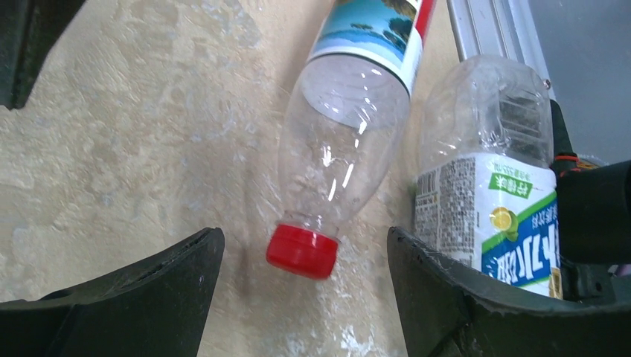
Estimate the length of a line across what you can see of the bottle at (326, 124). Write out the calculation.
Physical span ≈ 5.9 cm
Edges: (285, 112), (396, 147)
Apparent span = sqrt((396 - 285)^2 + (147 - 112)^2) = 116 px
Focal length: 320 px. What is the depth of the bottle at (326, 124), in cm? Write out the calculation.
Distance from the camera = focal length * physical span / apparent span = 320 * 5.9 / 116 = 16.3 cm
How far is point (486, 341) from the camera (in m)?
0.063
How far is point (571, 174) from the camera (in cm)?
21.9
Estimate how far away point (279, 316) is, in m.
0.171
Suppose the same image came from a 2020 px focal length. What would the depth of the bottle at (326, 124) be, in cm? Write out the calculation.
Distance from the camera = focal length * physical span / apparent span = 2020 * 5.9 / 116 = 102.7 cm
